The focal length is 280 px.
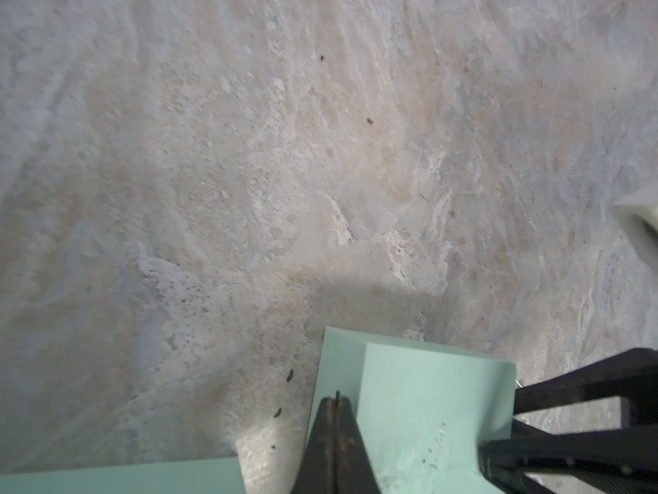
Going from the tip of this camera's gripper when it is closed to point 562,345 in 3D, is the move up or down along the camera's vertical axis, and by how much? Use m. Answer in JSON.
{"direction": "down", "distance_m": 0.022}

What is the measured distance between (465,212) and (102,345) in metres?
0.193

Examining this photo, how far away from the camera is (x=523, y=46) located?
22.1 cm

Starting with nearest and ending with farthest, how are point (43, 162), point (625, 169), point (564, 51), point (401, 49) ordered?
point (43, 162) → point (401, 49) → point (564, 51) → point (625, 169)

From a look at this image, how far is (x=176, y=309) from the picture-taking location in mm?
106

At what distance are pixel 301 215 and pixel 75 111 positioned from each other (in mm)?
86

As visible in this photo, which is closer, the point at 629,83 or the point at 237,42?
the point at 237,42

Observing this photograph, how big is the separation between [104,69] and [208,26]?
43mm

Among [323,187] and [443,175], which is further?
[443,175]

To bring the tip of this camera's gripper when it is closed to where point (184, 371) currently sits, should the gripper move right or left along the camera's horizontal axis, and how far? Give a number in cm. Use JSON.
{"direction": "left", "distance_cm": 5.7}

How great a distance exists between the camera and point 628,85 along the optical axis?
309 millimetres

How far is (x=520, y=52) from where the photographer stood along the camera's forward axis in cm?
21.8

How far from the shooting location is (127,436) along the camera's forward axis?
3.81 inches

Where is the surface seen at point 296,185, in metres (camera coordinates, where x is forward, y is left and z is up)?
(0.130, 0.015, 0.026)

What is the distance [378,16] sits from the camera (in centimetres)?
15.7

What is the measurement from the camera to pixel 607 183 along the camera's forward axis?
0.272 m

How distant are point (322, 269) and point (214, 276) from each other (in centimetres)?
4.7

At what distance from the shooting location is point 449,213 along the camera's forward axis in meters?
0.172

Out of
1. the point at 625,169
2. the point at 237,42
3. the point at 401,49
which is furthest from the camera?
the point at 625,169

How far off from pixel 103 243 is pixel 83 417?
54 mm

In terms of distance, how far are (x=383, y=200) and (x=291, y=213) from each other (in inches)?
2.07

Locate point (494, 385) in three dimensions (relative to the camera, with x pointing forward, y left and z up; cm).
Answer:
(12.5, -7.7, -6.0)

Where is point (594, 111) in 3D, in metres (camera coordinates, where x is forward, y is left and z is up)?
(0.268, -0.263, 0.126)

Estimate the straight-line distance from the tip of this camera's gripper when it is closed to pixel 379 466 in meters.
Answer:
0.026

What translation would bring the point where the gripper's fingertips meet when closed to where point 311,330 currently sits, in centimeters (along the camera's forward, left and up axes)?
(3.3, 1.1, 1.6)

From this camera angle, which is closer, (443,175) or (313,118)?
(313,118)

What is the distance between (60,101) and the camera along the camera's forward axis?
3.78 inches
